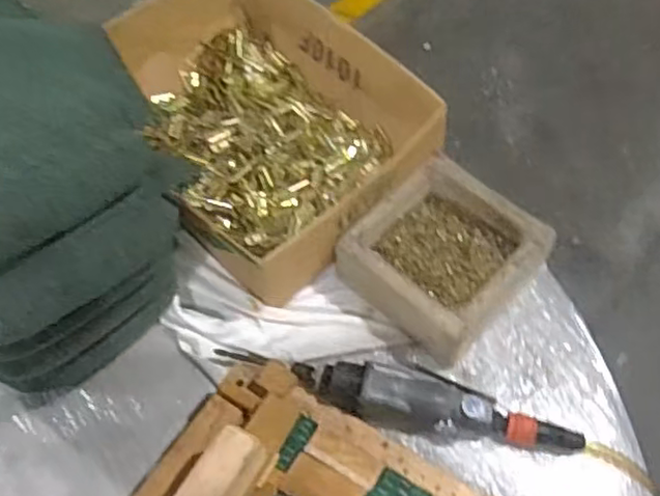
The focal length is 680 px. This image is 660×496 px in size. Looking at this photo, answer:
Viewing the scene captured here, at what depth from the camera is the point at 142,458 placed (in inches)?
26.37

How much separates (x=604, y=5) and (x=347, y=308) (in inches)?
78.42

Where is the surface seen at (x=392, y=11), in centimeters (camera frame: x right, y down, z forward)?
(20.1, -76.1, 219.0)

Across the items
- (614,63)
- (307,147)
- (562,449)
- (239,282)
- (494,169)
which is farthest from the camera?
(614,63)

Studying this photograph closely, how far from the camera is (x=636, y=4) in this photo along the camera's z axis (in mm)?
2288

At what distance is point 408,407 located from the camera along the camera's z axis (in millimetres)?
653

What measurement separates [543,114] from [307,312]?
1.468 meters

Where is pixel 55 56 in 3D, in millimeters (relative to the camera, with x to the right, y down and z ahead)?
(-234, -163, 577)

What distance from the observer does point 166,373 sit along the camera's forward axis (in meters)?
0.710

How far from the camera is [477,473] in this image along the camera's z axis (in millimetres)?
652

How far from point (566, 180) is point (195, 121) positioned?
1215mm

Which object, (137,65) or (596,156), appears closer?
(137,65)

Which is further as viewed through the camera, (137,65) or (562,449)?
(137,65)

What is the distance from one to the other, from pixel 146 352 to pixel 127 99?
0.929 ft

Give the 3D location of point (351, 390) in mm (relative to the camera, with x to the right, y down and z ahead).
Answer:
(21, 139, 664)

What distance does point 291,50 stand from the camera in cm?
90.6

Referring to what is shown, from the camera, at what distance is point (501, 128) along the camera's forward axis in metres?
1.959

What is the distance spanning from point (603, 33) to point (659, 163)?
0.514 m

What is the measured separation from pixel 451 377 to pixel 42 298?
406mm

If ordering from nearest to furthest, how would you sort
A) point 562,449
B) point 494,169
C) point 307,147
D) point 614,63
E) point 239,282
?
point 562,449, point 239,282, point 307,147, point 494,169, point 614,63

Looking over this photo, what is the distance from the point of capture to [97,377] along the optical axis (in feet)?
2.340

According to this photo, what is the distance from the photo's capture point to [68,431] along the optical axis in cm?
68.4

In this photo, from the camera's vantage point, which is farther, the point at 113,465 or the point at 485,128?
the point at 485,128
